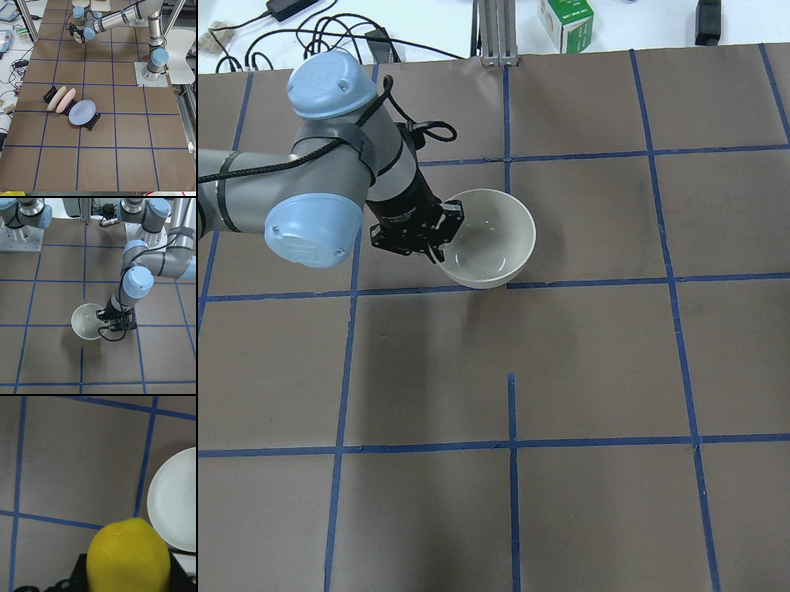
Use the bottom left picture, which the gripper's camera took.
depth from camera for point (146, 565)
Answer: Maybe 0.130 metres.
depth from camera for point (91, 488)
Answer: Maybe 0.375 metres.
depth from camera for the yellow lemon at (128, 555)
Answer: Maybe 0.133 metres.
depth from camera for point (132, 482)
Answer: Maybe 0.367 metres.
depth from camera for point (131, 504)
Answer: Maybe 0.374 metres.
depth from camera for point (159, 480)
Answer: Maybe 0.350 metres.
